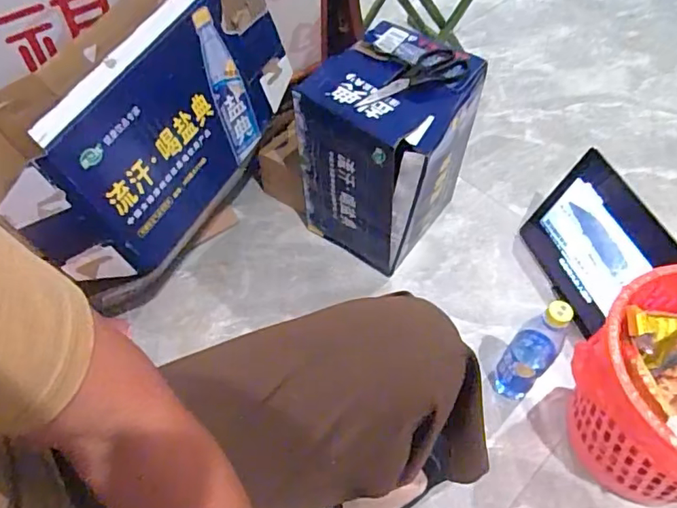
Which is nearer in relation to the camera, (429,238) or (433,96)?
(433,96)

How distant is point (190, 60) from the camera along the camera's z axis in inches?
30.47

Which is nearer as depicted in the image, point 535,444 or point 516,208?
point 535,444

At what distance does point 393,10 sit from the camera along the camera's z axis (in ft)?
4.769

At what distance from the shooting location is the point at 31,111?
659 millimetres

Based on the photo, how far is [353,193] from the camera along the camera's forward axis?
0.870m

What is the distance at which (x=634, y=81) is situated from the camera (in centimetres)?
142.0

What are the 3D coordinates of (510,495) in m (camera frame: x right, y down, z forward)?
(0.251, 0.353, 0.777)

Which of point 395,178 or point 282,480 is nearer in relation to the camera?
point 282,480

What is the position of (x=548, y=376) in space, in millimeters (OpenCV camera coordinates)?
(336, 196, 850)

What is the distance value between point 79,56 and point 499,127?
92.9cm

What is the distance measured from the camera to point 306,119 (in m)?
0.821

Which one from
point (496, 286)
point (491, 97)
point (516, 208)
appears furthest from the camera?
point (491, 97)

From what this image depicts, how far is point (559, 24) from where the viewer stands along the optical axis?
5.221 ft

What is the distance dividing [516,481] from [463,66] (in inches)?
25.05

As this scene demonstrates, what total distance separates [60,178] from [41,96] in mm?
118

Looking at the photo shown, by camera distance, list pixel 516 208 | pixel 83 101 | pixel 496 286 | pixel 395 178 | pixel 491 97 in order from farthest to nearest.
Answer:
pixel 491 97, pixel 516 208, pixel 496 286, pixel 395 178, pixel 83 101

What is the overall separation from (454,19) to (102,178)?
0.902 metres

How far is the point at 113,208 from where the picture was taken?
709 millimetres

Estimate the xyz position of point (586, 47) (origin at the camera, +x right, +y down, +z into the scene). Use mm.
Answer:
(704, -584, 1507)

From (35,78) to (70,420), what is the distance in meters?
0.550

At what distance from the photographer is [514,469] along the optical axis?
0.798 metres

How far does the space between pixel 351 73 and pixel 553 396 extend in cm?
59.7
